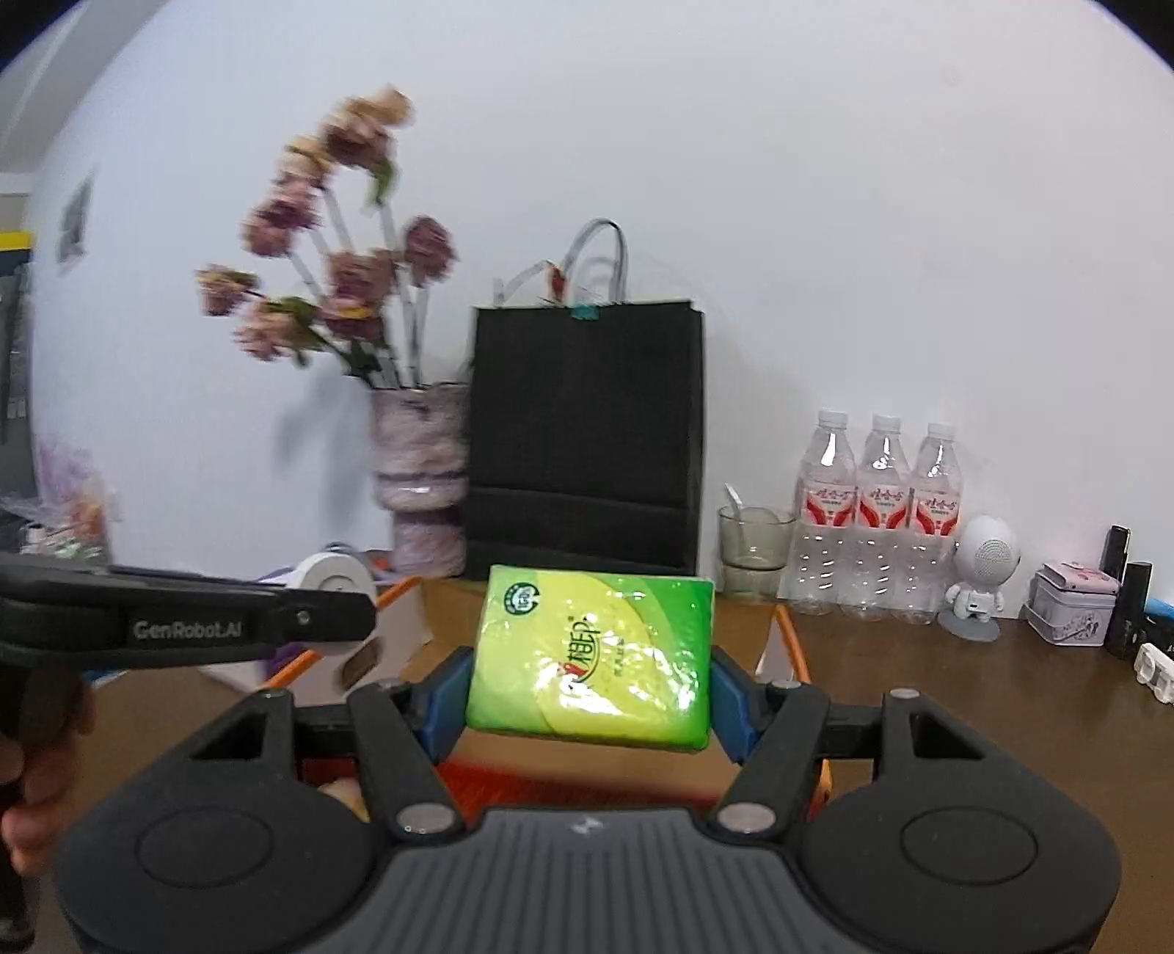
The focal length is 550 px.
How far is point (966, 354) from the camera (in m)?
0.488
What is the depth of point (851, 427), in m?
0.558
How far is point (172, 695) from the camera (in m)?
0.373
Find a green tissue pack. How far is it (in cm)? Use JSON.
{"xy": [588, 657], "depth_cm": 12.7}
